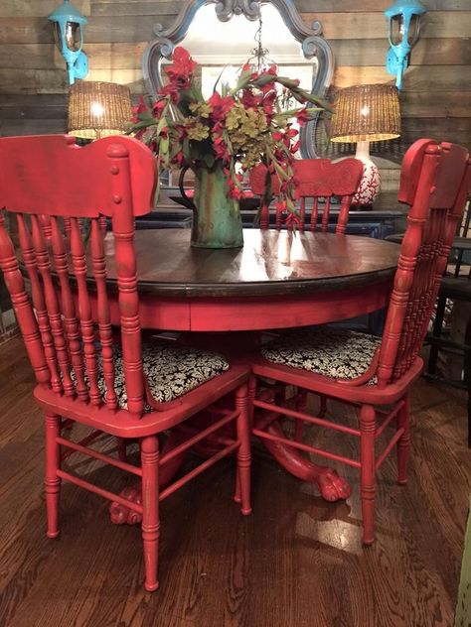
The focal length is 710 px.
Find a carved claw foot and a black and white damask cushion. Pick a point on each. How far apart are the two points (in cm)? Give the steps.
Carved claw foot: pixel (125, 511), depth ≈ 209.7 cm
Black and white damask cushion: pixel (167, 371), depth ≈ 191.3 cm
Difference across the image ≈ 45.0 cm
Depth difference = 209.7 − 191.3 = 18.4 cm
Distance = √(difference across the image² + depth difference²) = √(45.0² + 18.4²) = 48.6 cm
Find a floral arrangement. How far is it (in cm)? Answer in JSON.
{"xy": [228, 126], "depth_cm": 197.5}
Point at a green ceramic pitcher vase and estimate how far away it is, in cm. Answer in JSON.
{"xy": [214, 210], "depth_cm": 217.5}
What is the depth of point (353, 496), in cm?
224.3
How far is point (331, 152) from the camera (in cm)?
361.2
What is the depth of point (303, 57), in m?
3.50
